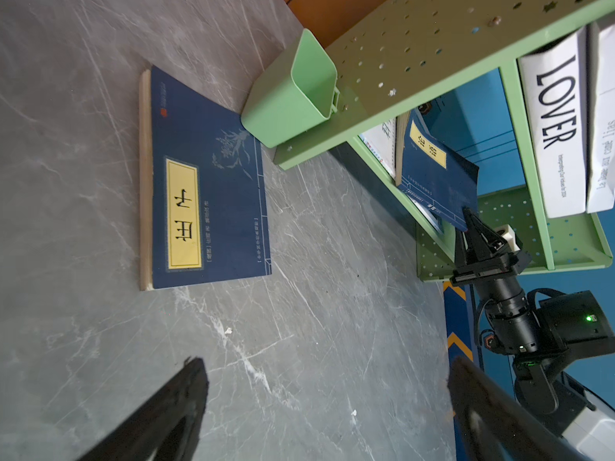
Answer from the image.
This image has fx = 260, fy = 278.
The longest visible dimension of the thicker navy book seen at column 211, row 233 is 7.2 inches.
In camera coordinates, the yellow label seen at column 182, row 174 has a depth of 9.7 inches.
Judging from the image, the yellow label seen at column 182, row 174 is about 3.7 inches long.
